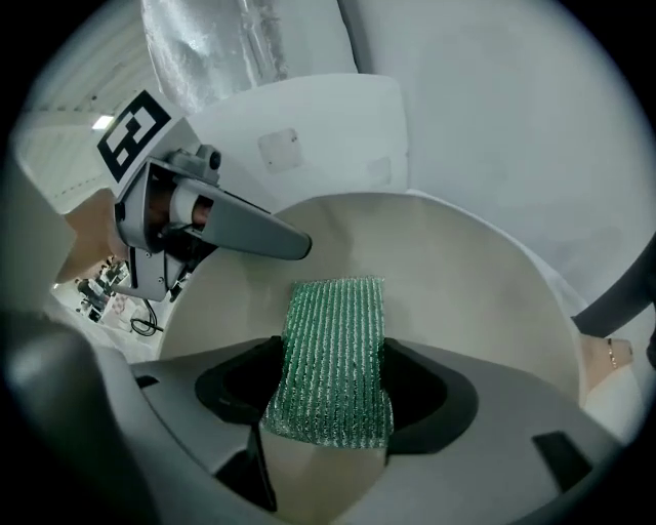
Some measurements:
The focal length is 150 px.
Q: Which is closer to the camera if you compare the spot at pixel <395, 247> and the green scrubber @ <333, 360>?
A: the green scrubber @ <333, 360>
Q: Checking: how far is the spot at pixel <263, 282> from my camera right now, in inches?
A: 5 in
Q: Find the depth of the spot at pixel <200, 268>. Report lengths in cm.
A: 10 cm
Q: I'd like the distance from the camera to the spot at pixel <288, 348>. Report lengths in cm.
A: 9 cm
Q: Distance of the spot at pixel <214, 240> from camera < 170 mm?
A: yes
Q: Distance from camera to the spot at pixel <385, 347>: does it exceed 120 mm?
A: no
